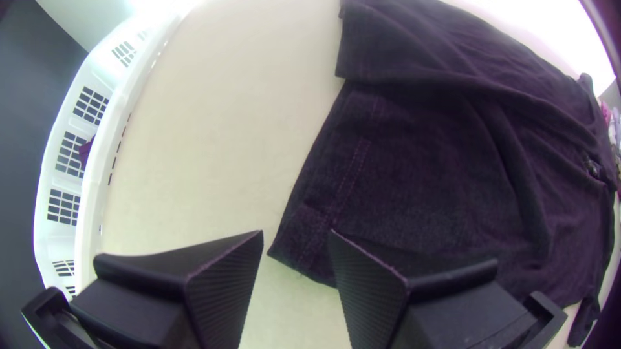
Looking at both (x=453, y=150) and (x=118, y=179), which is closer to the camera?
(x=453, y=150)

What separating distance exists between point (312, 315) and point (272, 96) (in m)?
0.165

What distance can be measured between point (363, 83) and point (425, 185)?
0.088 meters

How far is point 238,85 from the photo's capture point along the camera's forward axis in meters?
0.180

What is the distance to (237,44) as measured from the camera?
196mm

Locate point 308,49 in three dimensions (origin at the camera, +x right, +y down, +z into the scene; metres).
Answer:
(0.012, -0.119, 0.180)

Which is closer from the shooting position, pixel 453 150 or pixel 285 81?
pixel 453 150

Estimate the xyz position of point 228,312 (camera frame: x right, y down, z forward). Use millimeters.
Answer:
(-23, 45, 63)

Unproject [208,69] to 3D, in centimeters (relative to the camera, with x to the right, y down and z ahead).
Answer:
(-8.6, -11.0, 19.3)

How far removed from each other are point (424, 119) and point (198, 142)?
179 millimetres

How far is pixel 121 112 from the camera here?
7.30 inches

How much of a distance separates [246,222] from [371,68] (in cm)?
14.9

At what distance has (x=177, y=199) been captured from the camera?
0.530 ft

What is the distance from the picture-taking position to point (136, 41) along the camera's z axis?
0.326 meters

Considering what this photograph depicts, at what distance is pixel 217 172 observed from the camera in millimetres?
161

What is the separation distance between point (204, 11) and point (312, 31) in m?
0.179

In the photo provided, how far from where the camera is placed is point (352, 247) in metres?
0.074

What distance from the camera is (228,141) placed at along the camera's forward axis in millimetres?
167

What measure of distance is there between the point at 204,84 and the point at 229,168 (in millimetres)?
95

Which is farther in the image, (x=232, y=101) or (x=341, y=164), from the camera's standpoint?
(x=232, y=101)

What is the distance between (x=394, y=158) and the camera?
140 mm
